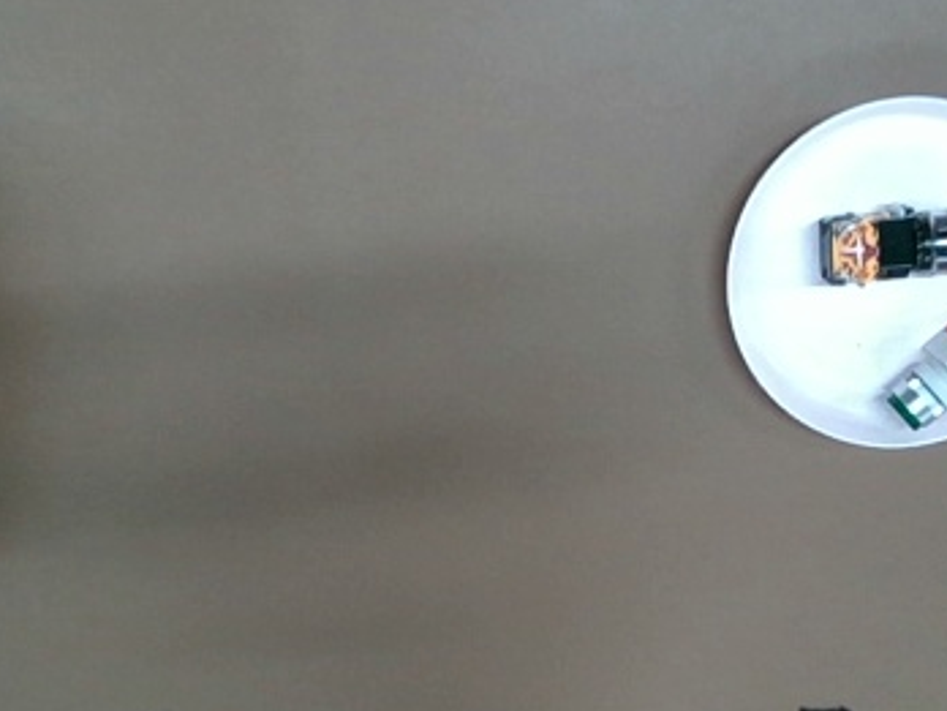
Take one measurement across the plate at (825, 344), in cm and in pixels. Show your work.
Physical size ≈ 18.2 cm
Opposite edges: (904, 99), (904, 445)
Size in pixels = 445 − 99 = 346 px
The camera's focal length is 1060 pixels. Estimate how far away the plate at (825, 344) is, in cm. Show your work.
Depth = focal length × physical size / size in pixels = 1060 × 18.2 / 346 = 55.8 cm
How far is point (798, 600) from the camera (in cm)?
60.4
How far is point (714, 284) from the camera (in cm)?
56.5
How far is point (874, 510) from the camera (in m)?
0.592
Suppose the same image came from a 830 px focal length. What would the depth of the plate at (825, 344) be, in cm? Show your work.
Depth = focal length × physical size / size in pixels = 830 × 18.2 / 346 = 43.7 cm
